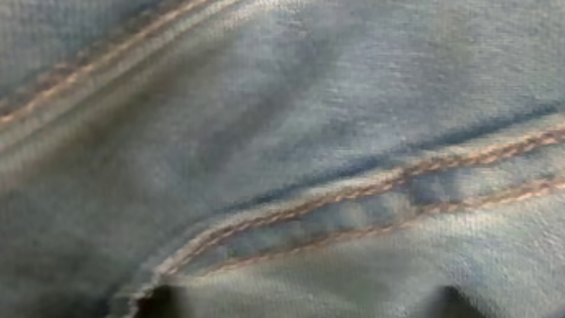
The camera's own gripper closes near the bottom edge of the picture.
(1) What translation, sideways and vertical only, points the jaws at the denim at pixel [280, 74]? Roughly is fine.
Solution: Left: 0.01 m; up: 0.04 m.
